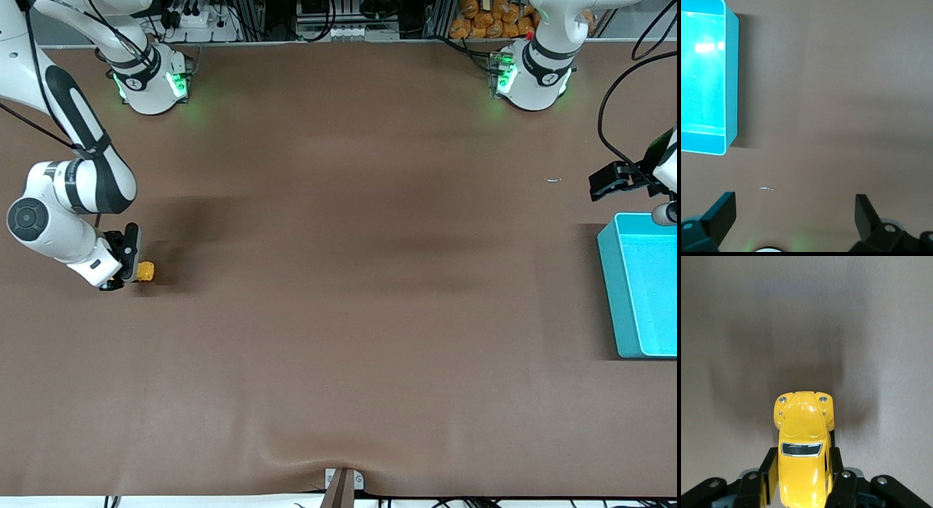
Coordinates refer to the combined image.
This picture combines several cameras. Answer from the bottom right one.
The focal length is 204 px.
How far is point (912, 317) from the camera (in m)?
0.155
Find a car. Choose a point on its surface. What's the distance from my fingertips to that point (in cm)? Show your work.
Where the fingertips would meet: pixel (804, 456), depth ≈ 16.4 cm
Car: pixel (804, 450), depth ≈ 13.7 cm
Ahead = object depth − fingertip depth = 13.7 − 16.4 = -2.7 cm
Right of the fingertips ≈ 0.2 cm
Down from the fingertips ≈ -1.4 cm
Distance = √(ahead² + right² + down²) = √((-2.7)² + 0.2² + (-1.4)²) = 3.0 cm
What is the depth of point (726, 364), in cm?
17.1
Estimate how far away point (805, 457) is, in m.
0.136
